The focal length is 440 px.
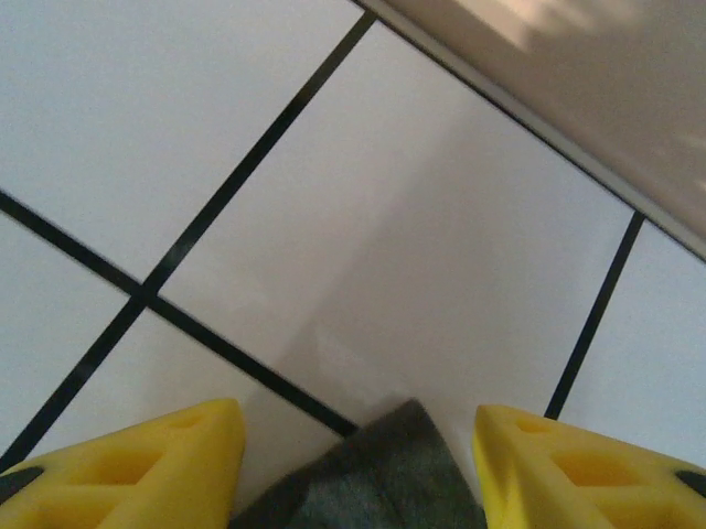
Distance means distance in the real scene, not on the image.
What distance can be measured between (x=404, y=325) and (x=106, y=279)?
0.07 metres

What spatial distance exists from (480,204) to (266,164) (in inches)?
2.28

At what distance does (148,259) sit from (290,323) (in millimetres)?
35

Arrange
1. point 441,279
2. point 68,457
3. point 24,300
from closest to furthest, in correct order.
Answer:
point 68,457 → point 24,300 → point 441,279

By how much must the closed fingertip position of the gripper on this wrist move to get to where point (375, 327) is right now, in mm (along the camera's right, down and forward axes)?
(5, -19, 12)

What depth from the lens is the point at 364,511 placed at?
0.311ft

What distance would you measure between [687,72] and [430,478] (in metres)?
0.12

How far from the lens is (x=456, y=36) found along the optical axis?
126 mm

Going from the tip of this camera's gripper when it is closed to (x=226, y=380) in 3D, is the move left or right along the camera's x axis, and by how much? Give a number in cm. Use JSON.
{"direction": "left", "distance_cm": 2.9}

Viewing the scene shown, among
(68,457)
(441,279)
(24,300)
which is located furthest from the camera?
(441,279)

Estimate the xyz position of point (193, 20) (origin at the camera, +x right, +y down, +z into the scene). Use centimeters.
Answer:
(-4.1, -6.4, 11.1)

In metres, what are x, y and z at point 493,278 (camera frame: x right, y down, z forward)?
(0.038, 0.003, 0.115)

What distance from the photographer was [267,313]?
0.10m

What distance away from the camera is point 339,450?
0.318 ft

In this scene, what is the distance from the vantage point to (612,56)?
0.11 meters

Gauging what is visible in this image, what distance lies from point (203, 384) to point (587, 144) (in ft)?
0.41

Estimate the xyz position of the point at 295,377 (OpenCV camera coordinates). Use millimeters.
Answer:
(-13, 25, 100)

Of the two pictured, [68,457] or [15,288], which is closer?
[68,457]

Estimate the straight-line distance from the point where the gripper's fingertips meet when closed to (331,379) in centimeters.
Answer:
1.3

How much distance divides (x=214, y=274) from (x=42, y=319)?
0.118 ft

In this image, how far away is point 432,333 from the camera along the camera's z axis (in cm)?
10.9

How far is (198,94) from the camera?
0.11 metres

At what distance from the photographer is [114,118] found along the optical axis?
0.10m

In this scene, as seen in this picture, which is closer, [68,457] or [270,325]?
[68,457]

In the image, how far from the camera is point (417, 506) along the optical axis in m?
0.10

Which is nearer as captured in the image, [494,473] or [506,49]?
[494,473]

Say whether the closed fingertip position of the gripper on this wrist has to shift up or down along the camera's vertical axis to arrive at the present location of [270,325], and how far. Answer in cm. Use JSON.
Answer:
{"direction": "up", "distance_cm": 2.1}
